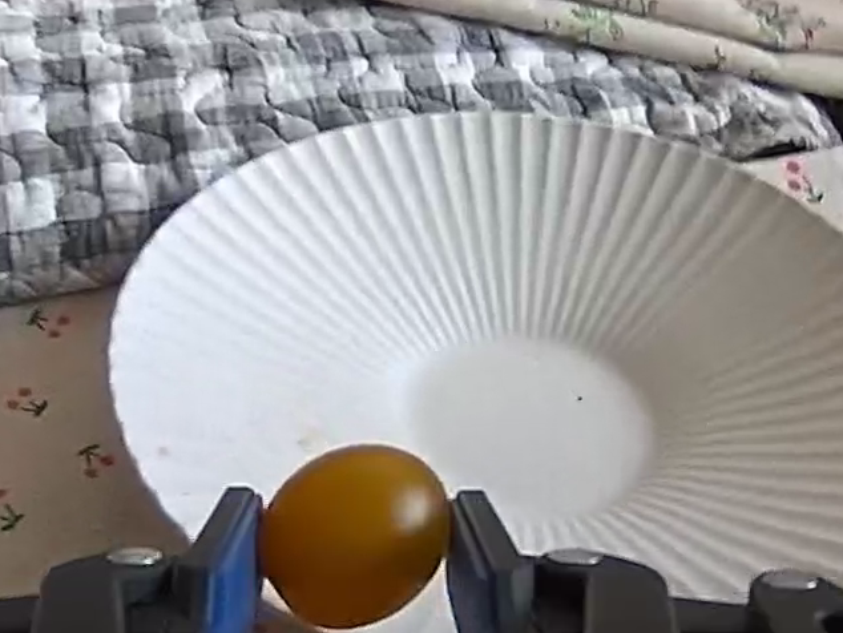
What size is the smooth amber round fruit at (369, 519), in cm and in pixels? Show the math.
Actual size ≈ 2.9 cm
Edges: (286, 603), (425, 464)
Size in the image = √((425 − 286)² + (603 − 464)²) = 197 px
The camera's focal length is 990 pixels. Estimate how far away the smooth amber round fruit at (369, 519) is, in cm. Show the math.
Distance = focal length × actual size / size in the image = 990 × 2.9 / 197 = 14.6 cm
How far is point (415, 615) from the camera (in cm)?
18.8
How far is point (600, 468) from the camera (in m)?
0.255
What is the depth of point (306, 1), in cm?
37.8
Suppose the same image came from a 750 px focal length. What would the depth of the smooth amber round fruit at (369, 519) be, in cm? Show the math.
Distance = focal length × actual size / size in the image = 750 × 2.9 / 197 = 11.0 cm
